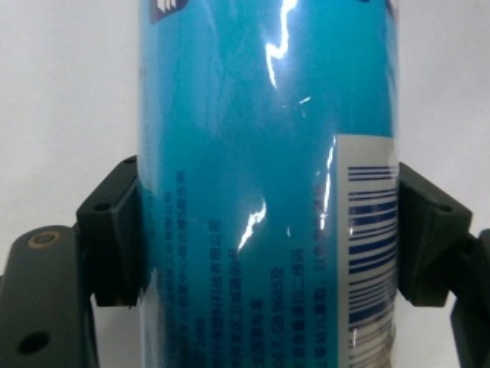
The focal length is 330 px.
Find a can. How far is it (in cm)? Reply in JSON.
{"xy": [265, 154], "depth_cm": 6.4}
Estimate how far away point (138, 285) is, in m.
0.08
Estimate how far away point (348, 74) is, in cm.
6.6
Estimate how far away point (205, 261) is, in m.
0.07
